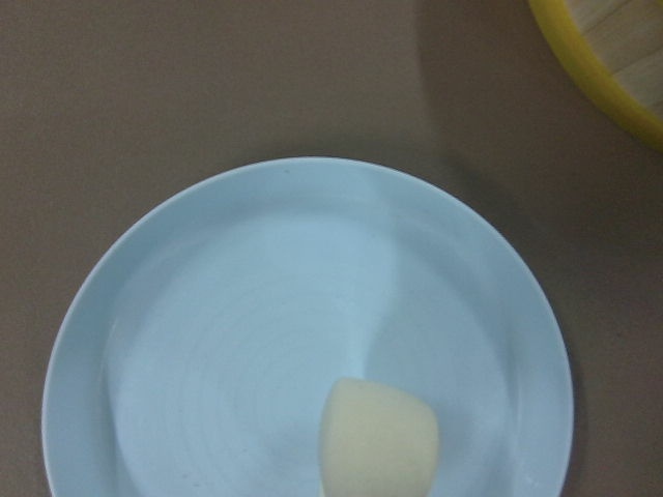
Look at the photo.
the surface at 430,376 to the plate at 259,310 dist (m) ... 0.071
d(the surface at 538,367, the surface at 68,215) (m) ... 0.184
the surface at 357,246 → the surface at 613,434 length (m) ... 0.128
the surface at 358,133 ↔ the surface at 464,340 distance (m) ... 0.090
